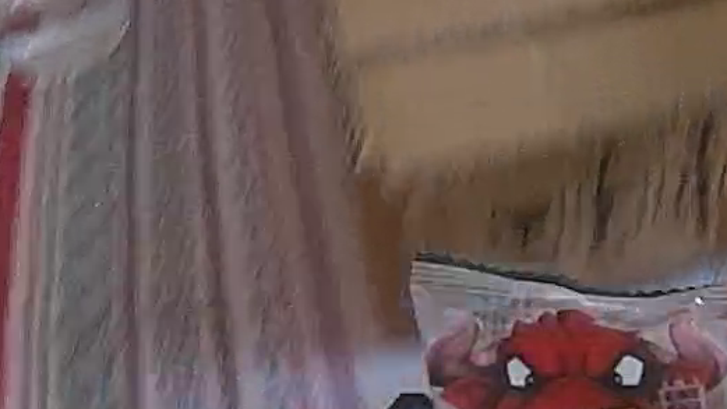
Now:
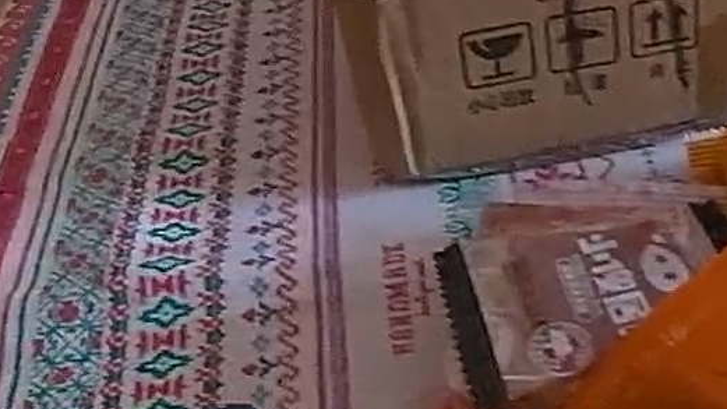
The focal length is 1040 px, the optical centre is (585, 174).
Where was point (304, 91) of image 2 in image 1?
[289, 224]
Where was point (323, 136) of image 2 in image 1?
[320, 282]
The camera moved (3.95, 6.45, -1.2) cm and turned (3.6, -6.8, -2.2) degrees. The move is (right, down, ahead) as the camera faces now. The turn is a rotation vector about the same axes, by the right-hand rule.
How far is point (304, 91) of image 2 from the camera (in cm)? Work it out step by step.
In image 1: (289, 224)
Lens distortion: too large to triangulate
Depth: about 35.5 cm
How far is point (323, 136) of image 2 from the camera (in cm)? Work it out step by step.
In image 1: (320, 282)
Lens distortion: small
Without the rotation = (320, 282) rotated by (-3.6, 6.8, 2.2) degrees = (441, 338)
Shift in y = 338 - 136 = 202 px
Pixels from centre = 338 - 174 = 164 px
Depth = (focal length * move down - pixels from centre * move ahead) / shift = (1040 * 6.45 - 164 * (-1.2)) / 202 = (6708 - (-196.8)) / 202 = 6904.8 / 202 = 34.2 cm
